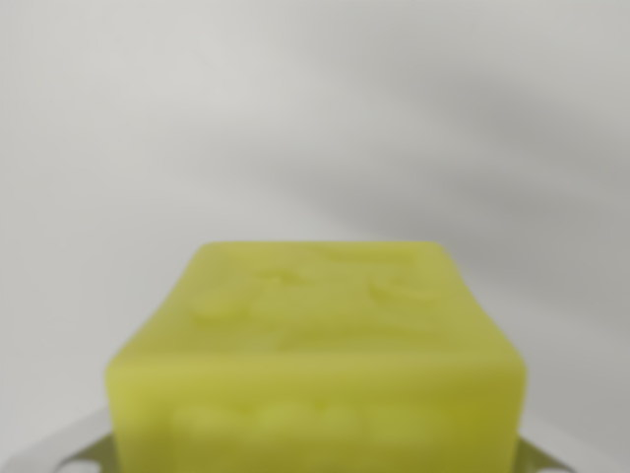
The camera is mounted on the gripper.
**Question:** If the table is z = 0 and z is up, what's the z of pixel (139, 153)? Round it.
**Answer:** 0cm

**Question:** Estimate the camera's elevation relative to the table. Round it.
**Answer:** 33cm

